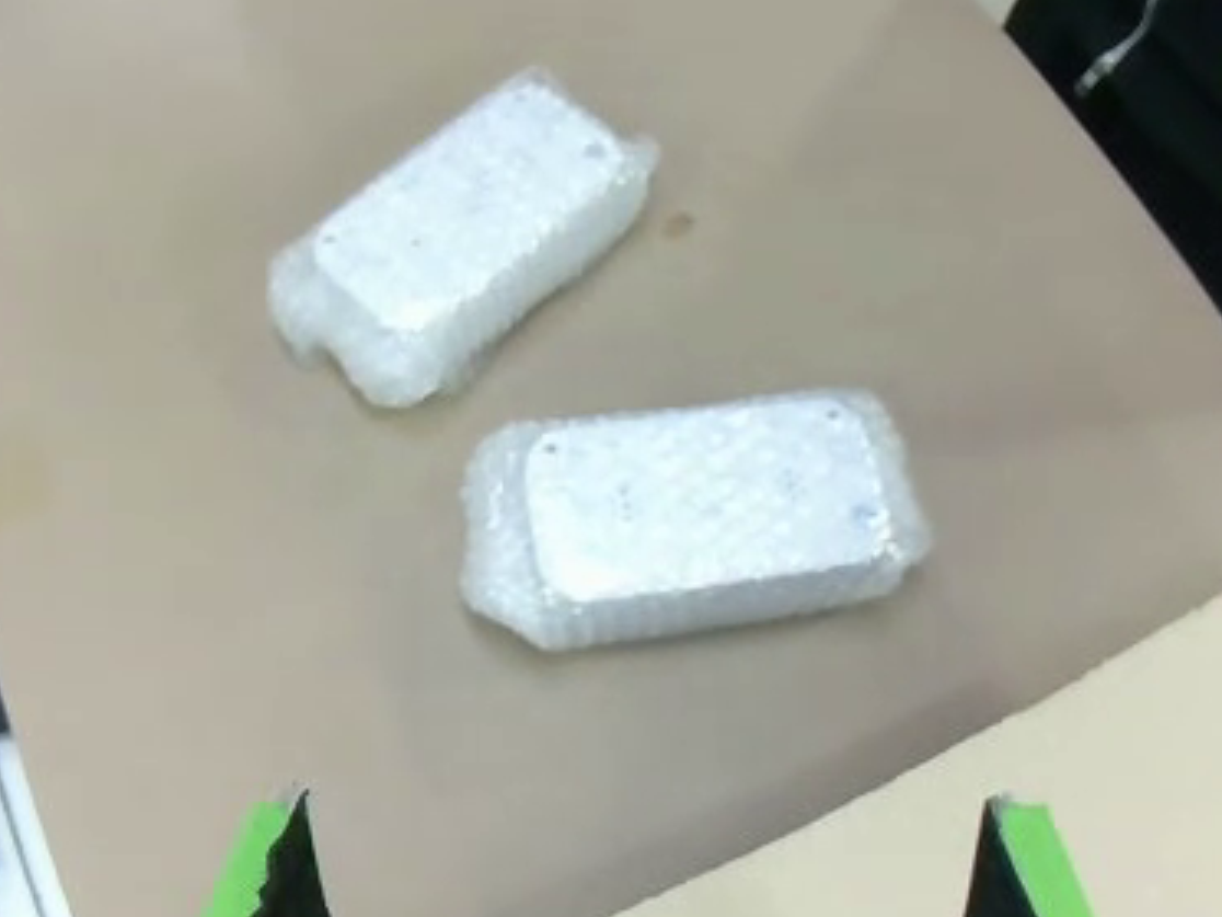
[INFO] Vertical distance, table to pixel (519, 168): 52 mm
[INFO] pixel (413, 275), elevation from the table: 53 mm
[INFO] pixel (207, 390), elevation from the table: 0 mm
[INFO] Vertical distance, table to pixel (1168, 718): 116 mm
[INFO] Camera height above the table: 456 mm
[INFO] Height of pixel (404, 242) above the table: 52 mm
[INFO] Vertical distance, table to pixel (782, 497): 52 mm
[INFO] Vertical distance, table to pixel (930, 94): 0 mm
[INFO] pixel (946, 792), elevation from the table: 118 mm
